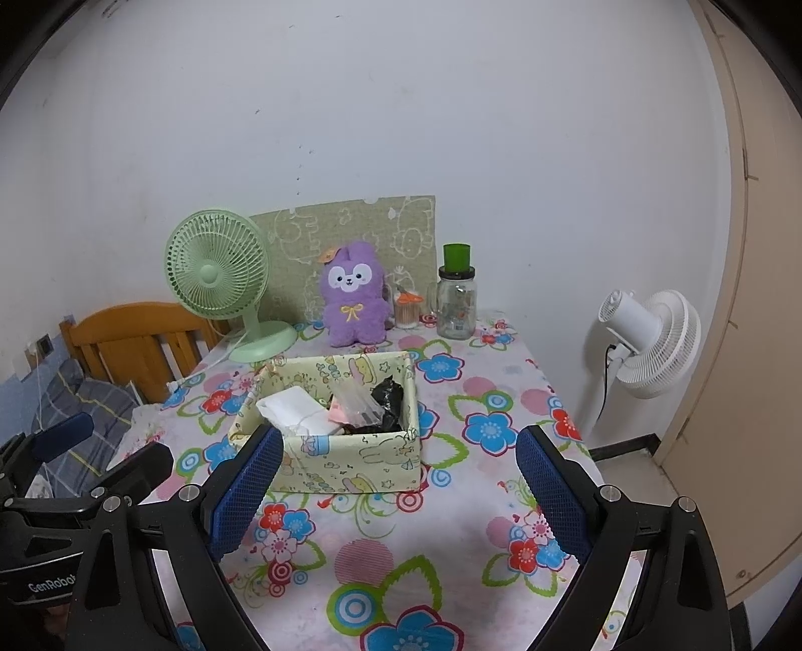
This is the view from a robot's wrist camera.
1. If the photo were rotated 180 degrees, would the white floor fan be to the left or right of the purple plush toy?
Left.
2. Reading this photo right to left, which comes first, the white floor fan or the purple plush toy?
The white floor fan.
